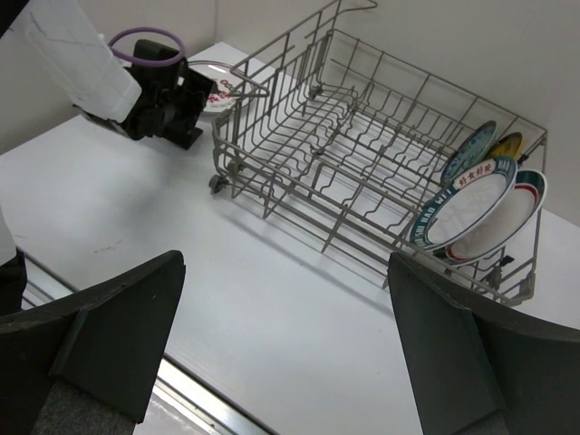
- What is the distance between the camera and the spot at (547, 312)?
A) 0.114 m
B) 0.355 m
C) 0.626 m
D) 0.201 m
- C)
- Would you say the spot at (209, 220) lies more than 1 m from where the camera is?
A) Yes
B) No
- B)
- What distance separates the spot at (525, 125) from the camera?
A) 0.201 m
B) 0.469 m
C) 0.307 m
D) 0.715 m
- D)
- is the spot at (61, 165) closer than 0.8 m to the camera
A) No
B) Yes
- B)
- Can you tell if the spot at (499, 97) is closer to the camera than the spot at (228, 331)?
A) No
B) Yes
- A)
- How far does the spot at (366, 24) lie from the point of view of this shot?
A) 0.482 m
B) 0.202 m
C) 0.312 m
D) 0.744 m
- D)
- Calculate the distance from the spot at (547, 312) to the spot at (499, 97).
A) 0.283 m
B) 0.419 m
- B)
